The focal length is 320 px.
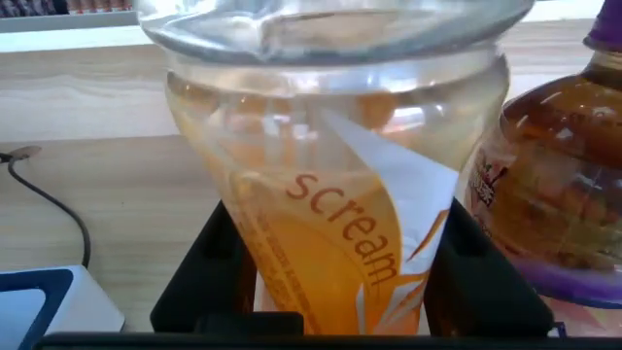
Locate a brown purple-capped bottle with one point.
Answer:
[554, 194]

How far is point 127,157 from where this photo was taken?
43.0 cm

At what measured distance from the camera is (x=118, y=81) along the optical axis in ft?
1.42

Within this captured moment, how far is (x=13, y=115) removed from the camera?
47.6cm

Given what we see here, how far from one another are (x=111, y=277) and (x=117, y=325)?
0.07m

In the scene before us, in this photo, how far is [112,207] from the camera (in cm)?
35.6

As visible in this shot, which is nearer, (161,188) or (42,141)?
(161,188)

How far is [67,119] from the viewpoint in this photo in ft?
1.56

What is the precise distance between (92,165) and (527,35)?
58.4 centimetres

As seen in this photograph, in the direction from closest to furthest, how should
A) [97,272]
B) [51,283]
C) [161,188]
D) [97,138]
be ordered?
[51,283], [97,272], [161,188], [97,138]

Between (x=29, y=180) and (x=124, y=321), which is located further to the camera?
(x=29, y=180)

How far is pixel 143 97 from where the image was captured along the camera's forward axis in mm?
447

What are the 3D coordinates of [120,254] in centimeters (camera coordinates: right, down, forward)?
(-18.3, 7.6, 30.2)

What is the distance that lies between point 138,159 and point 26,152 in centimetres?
20.1

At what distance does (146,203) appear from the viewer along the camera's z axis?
35.7cm

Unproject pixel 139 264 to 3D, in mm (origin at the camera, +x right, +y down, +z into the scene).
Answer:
(-157, 82, 290)

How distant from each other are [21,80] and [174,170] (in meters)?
0.27

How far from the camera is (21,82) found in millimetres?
443
